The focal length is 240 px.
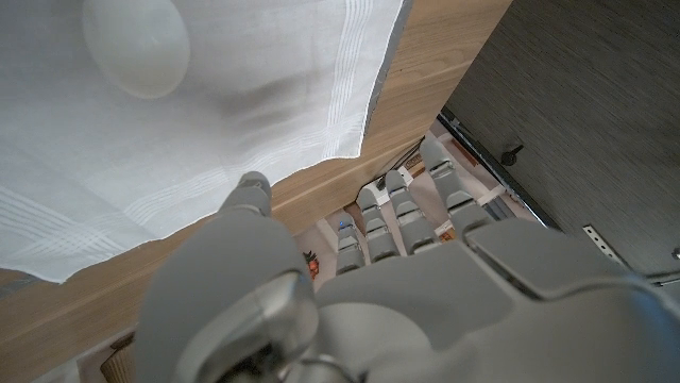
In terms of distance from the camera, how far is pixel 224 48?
17.2 centimetres

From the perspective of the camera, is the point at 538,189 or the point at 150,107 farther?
the point at 538,189

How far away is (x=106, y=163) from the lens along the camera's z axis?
18.7 cm

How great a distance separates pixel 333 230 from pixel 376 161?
0.610 ft

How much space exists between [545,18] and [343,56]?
58.52 inches

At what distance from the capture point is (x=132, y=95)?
16.1 centimetres

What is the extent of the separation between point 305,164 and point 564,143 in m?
1.57

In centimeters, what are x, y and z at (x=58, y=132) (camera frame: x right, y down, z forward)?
(-18.0, -3.9, 15.4)

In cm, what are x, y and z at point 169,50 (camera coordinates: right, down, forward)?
(-10.4, -8.5, 14.9)

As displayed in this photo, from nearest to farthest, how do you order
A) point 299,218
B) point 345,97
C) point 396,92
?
point 345,97 → point 396,92 → point 299,218

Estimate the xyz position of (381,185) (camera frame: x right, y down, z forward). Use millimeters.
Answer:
(112, -26, 561)

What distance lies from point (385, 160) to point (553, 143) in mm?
1347

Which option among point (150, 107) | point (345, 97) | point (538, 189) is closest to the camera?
point (150, 107)

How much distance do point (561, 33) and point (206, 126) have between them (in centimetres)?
161.7

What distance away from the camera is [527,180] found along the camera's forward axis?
4.786ft

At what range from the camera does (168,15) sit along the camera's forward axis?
0.14m

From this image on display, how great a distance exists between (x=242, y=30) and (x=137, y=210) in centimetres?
19.4

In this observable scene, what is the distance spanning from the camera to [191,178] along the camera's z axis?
24.9 centimetres

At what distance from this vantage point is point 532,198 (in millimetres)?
1474

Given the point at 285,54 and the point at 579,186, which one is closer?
the point at 285,54

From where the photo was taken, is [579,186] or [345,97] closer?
[345,97]

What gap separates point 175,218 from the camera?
0.928 feet

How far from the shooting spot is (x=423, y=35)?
0.28 metres
